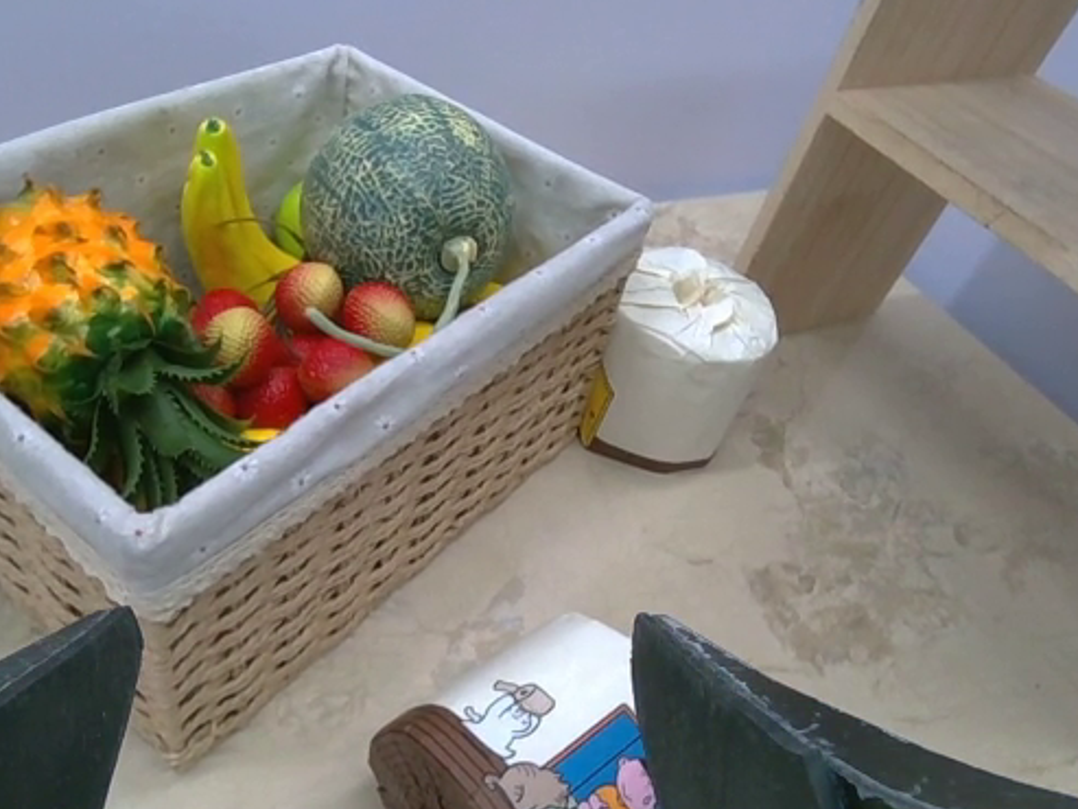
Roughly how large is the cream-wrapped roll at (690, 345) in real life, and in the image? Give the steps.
Physical size ≈ 14.0 cm
Edge pixels: (650, 467), (718, 264)
Size in pixels = √((718 - 650)² + (467 - 264)²) = 214 px
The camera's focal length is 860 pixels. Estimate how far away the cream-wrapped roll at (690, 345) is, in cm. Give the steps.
Depth = focal length · physical size / size in pixels = 860 · 14.0 / 214 = 56.3 cm
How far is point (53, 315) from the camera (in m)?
0.34
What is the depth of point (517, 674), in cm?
36.2
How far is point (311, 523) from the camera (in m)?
0.38
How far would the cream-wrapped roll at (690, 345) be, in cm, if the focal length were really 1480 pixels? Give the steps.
Depth = focal length · physical size / size in pixels = 1480 · 14.0 / 214 = 96.8 cm
